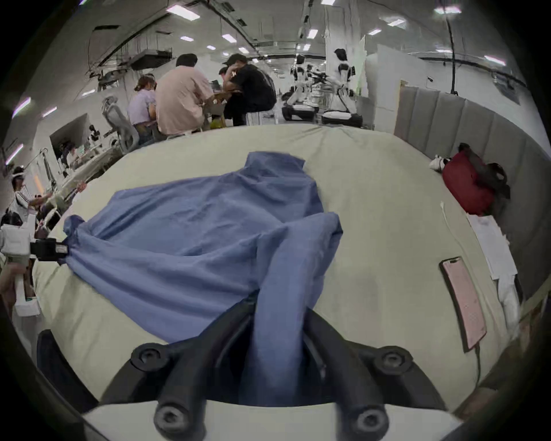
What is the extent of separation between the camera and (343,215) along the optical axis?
0.269 meters

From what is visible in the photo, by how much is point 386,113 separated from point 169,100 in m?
2.931

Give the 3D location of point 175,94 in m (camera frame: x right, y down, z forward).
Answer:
(-0.822, -1.032, 0.902)

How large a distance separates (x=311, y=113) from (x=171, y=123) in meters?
2.518

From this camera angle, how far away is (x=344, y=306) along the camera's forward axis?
16.7 centimetres

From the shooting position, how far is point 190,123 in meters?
1.131

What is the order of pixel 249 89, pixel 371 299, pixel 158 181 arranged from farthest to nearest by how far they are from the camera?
pixel 249 89, pixel 158 181, pixel 371 299

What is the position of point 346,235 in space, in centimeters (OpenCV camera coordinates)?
(11.1, 2.3, 23.9)

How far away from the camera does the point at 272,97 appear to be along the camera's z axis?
58.61 inches

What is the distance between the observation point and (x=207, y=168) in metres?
0.425

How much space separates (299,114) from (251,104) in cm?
157.0

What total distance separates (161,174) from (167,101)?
1.099 meters

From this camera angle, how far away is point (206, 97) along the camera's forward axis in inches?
41.34

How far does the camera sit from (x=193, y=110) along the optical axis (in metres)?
1.052

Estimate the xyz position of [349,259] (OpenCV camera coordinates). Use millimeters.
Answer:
(104, 55, 210)

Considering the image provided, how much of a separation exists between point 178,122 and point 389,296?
1641 mm

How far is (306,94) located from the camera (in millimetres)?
2517

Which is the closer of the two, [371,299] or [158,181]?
[371,299]

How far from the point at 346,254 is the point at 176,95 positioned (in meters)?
1.567

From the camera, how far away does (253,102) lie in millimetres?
1467

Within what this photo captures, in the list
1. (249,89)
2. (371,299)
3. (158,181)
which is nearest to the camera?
(371,299)
